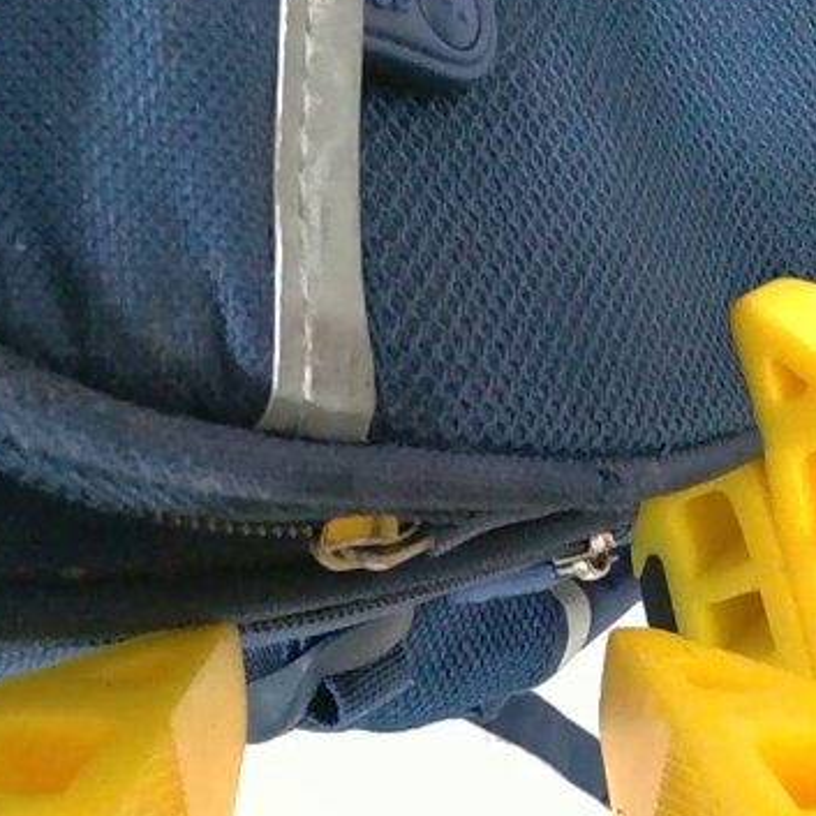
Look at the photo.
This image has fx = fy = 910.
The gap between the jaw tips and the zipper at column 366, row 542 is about 1.4 cm.
